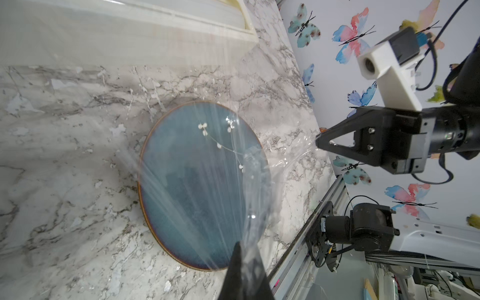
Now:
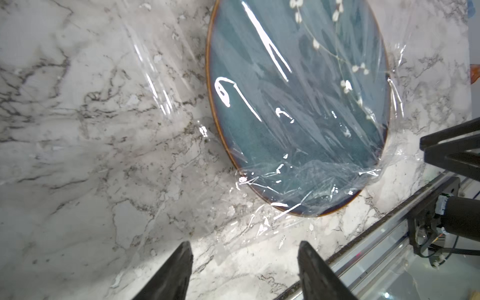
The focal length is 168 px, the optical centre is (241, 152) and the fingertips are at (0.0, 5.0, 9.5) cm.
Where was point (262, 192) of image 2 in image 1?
[192, 265]
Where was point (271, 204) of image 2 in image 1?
[201, 270]
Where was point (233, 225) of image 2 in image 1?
[170, 297]
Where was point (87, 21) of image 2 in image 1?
[37, 174]
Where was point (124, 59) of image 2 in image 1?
[69, 193]
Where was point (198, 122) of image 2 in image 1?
[134, 222]
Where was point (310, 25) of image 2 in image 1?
[213, 135]
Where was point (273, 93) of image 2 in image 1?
[190, 188]
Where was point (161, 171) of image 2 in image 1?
[102, 273]
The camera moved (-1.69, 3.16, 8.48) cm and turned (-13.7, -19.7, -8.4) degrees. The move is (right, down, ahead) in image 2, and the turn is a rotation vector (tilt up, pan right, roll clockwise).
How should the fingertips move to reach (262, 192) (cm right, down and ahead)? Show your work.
In image 1: (192, 265)
Lens distortion: small
Without the rotation = (192, 265) rotated by (13.7, 19.7, 8.4) degrees = (242, 207)
Shift in x = 242 - 262 = -20 px
Pixels from centre = 242 - 241 = 1 px
Depth = (focal length * move right - pixels from centre * move ahead) / shift = (168 * (-1.69) - 1 * 8.48) / (-20) = (-283.92 - 8.48) / (-20) = -292.4 / (-20) = 14.6 cm
Right of the camera ~ 1.7 cm
Down from the camera ~ 3.2 cm
Offset = (right, down, depth) - fingertips = (1.7, 3.2, 14.6) - (0.0, 5.0, 9.5) = (1.7, -1.8, 5.1) cm
Between the fingers? no
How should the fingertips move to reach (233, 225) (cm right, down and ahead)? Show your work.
In image 1: (170, 297)
Lens distortion: small
Without the rotation = (170, 297) rotated by (13.7, 19.7, 8.4) degrees = (224, 224)
Shift in x = 224 - 233 = -9 px, too small to triangulate
Depth by eye ~ 15.0 cm
Right of the camera ~ -0.7 cm
Down from the camera ~ 6.0 cm
Offset = (right, down, depth) - fingertips = (-0.7, 6.0, 15.0) - (0.0, 5.0, 9.5) = (-0.7, 1.0, 5.5) cm
Between the fingers? no
